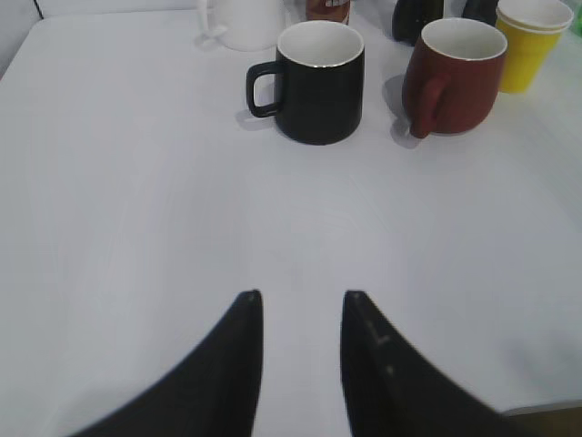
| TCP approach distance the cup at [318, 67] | 29.7 cm |
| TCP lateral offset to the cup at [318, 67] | right: 1.9 cm |
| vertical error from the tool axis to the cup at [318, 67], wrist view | up: 4.7 cm |
